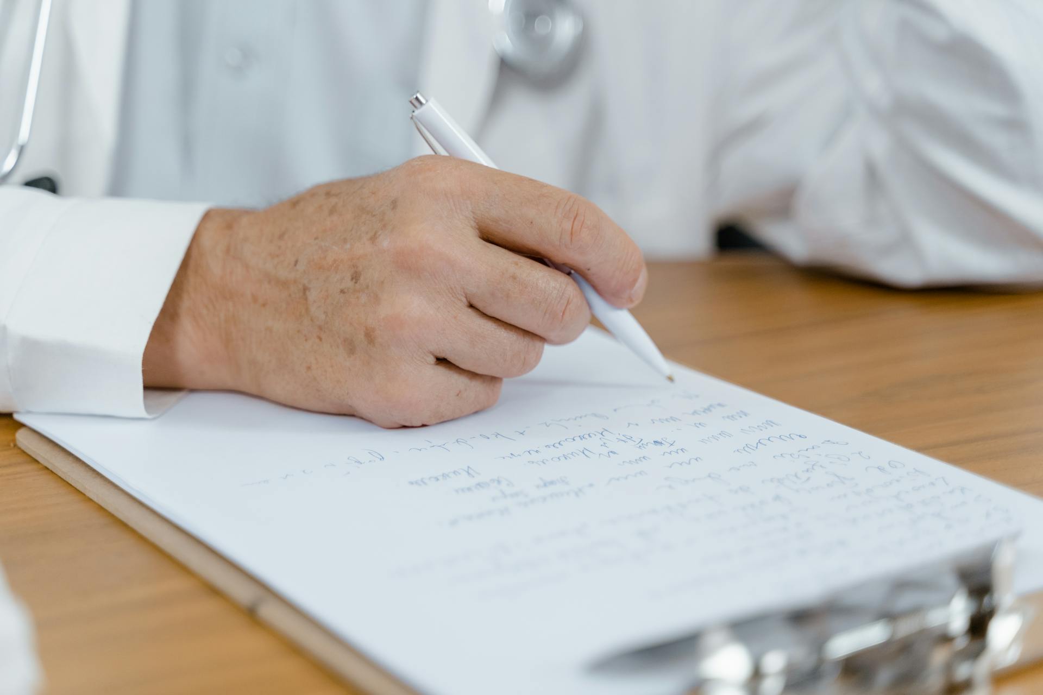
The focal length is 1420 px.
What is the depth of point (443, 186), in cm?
46.3
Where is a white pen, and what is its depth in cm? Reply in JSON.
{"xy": [471, 152], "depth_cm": 49.3}
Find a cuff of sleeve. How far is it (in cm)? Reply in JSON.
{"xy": [97, 307], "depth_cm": 48.2}
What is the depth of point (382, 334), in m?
0.459
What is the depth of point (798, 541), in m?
0.372
